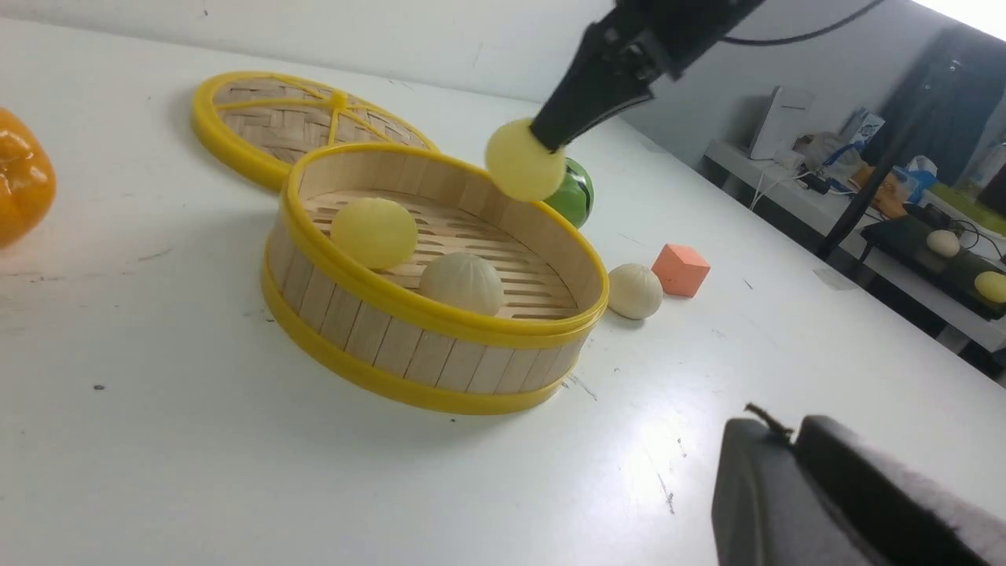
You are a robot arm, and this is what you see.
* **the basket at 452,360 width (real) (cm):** 20
